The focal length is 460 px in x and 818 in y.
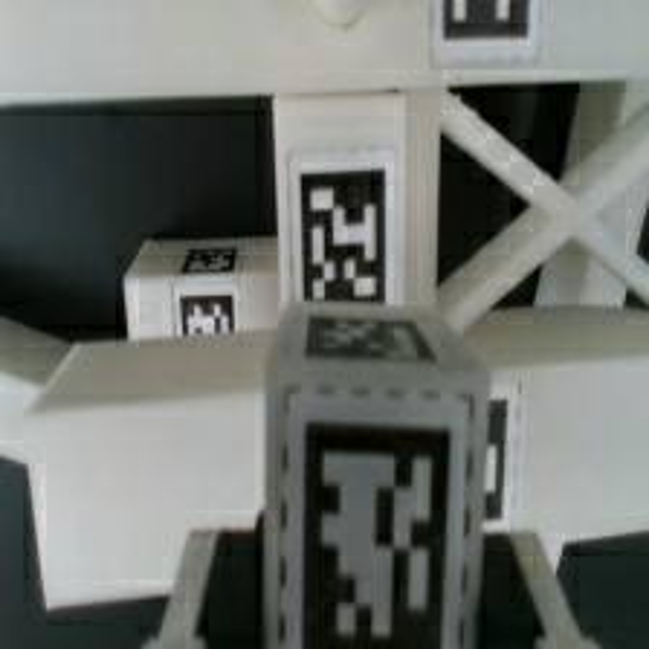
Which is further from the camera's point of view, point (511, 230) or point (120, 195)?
point (120, 195)

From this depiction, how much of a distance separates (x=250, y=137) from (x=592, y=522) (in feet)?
0.49

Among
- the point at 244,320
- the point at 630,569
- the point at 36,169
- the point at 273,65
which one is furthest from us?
the point at 630,569

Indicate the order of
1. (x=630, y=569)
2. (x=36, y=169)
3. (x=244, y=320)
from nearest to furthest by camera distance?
(x=244, y=320), (x=36, y=169), (x=630, y=569)

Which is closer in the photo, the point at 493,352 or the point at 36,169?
the point at 493,352

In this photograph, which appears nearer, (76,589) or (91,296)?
(76,589)

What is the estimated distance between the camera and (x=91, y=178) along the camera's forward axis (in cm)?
19.4

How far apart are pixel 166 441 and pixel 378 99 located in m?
0.07

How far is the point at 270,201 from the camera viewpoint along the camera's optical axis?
202 millimetres

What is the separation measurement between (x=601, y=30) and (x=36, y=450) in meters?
0.15

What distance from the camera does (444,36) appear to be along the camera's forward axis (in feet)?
0.36

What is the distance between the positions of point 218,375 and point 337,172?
0.135ft

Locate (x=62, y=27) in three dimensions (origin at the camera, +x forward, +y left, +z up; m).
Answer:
(0.106, 0.062, 0.038)

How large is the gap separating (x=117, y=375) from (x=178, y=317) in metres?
0.05

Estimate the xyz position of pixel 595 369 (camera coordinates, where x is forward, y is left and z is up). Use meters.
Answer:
(0.115, -0.067, -0.007)

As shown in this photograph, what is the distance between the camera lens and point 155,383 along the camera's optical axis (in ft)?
0.37

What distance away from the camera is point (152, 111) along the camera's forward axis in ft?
0.63

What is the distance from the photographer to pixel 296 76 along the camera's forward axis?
0.11 m

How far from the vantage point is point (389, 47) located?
10.9 centimetres

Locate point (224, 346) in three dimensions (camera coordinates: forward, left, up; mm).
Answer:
(127, 29, -4)

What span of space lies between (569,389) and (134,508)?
0.11 m

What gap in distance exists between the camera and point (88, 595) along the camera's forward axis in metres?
0.11

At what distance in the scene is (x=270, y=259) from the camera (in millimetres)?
180
